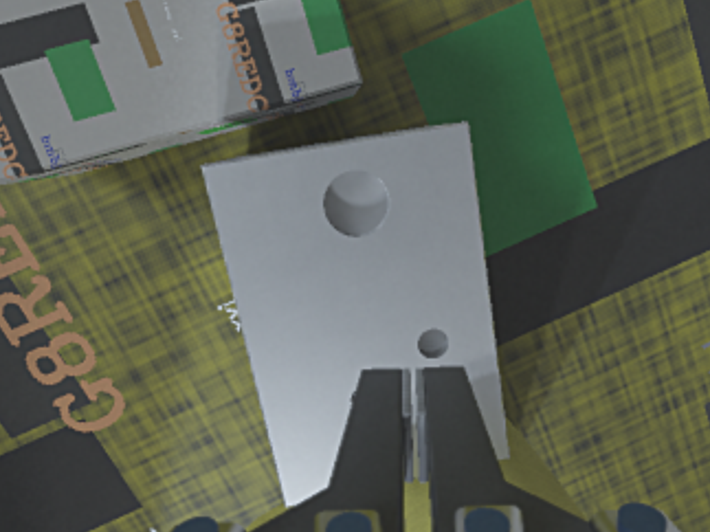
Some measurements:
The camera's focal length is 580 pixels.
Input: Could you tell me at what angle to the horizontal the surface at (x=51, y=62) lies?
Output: 0 deg
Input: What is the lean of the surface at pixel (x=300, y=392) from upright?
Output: 90 deg
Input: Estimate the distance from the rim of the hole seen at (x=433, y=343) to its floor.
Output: 5 millimeters
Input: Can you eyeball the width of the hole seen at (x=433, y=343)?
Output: 8 millimeters
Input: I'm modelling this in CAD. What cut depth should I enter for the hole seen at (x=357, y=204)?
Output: 4 millimeters
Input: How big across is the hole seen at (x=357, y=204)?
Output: 15 millimeters
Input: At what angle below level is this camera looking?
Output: 78 deg
